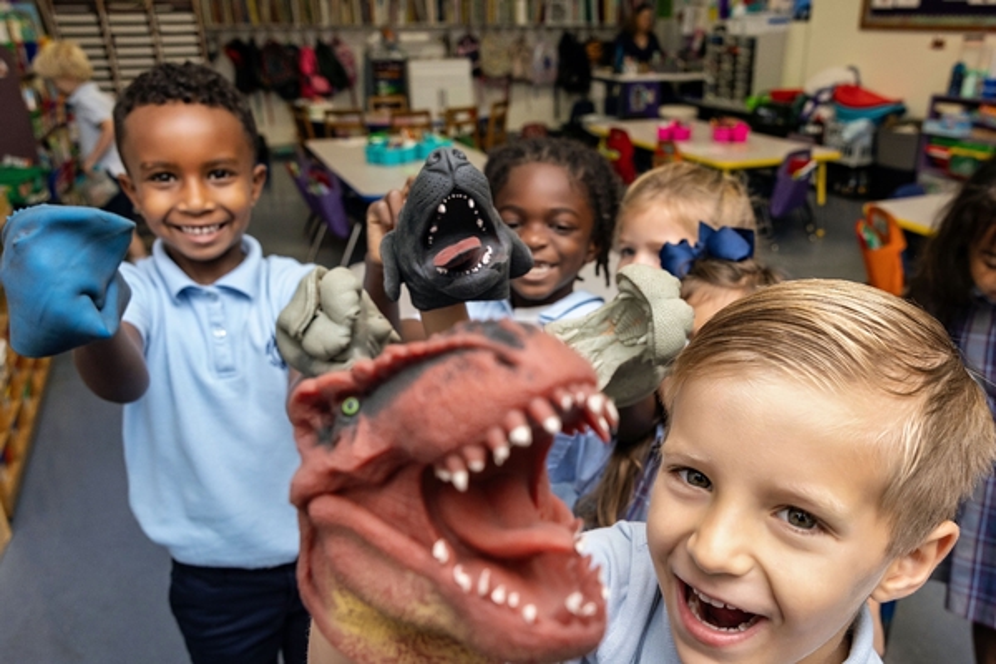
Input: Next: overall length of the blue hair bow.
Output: Tip to tip, the blue hair bow measures about 0.11 m.
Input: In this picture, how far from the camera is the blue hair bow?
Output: The range from the camera to the blue hair bow is 1.17 m.
